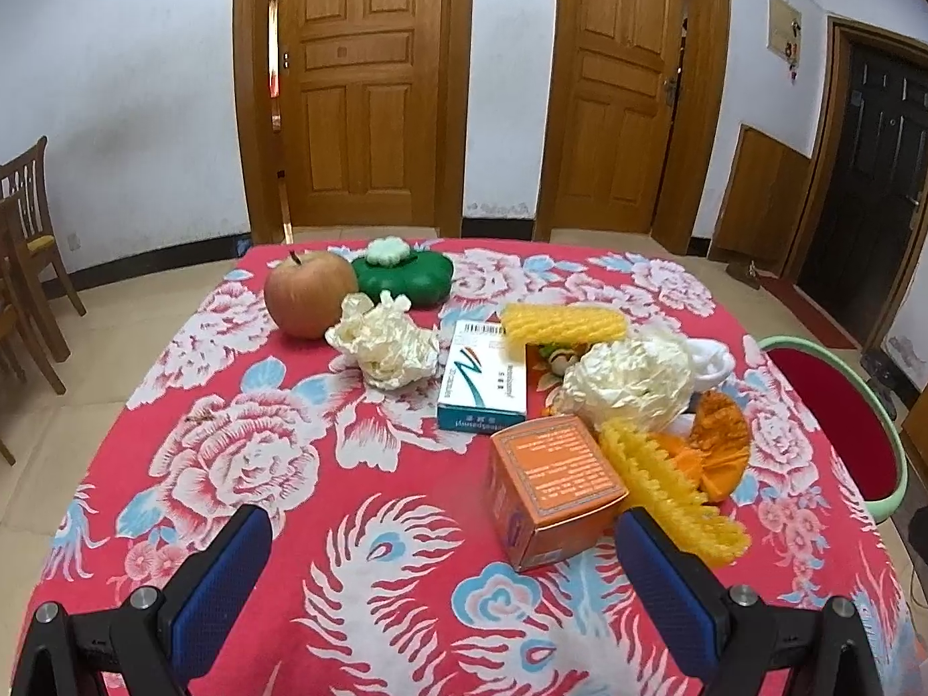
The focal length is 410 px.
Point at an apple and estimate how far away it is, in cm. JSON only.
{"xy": [307, 293], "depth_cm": 26.3}
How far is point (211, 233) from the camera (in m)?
1.621
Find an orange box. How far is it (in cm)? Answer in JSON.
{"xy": [548, 487], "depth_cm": 15.3}
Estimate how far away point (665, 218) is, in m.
2.024
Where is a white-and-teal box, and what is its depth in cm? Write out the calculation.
Location: (485, 383)
Edges: (442, 374), (525, 380)
Size in pixels = sqrt((525 - 442)^2 + (380 - 374)^2) = 83 px
Actual size ≈ 4.9 cm
Depth = focal length * actual size / size in pixels = 410 * 4.9 / 83 = 24.2 cm
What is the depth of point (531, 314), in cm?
26.4
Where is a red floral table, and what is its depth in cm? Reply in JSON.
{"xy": [384, 618], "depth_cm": 15.2}
